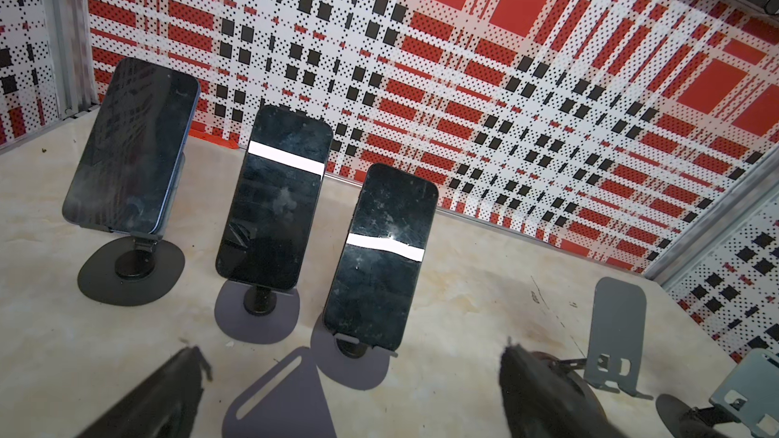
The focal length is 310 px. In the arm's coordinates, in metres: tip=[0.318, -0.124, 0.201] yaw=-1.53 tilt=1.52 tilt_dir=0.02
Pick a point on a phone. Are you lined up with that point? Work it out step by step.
Phone: pixel (286, 156)
Spot straight below the gripper: below the image
Offset right in the image ≈ -0.043 m
Offset up in the image ≈ 0.203 m
Image right, in the arm's axes = (cos(yaw), sin(yaw)) = (cos(-1.53), sin(-1.53)) = (0.041, -0.999)
Image up, in the arm's axes = (-sin(yaw), cos(yaw)) = (0.999, 0.041)
Move = offset right × image right + offset up × image up = -0.043 × (0.041, -0.999) + 0.203 × (0.999, 0.041) = (0.201, 0.051) m
Target = tip + move = (0.318, -0.124) + (0.201, 0.051) = (0.519, -0.073) m
Distance to move = √(0.201² + 0.051²) = 0.207 m
Lined up (within 0.02 m)? 0.207 ≥ 0.02, so no
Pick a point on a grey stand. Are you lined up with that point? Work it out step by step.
Grey stand: pixel (262, 328)
Spot straight below the gripper: below the image
Offset right in the image ≈ -0.023 m
Offset up in the image ≈ 0.146 m
Image right, in the arm's axes = (cos(yaw), sin(yaw)) = (cos(-1.53), sin(-1.53)) = (0.041, -0.999)
Image up, in the arm's axes = (-sin(yaw), cos(yaw)) = (0.999, 0.041)
Move = offset right × image right + offset up × image up = -0.023 × (0.041, -0.999) + 0.146 × (0.999, 0.041) = (0.145, 0.029) m
Target = tip + move = (0.318, -0.124) + (0.145, 0.029) = (0.463, -0.095) m
Distance to move = √(0.145² + 0.029²) = 0.148 m
Lined up (within 0.02 m)? 0.148 ≥ 0.02, so no
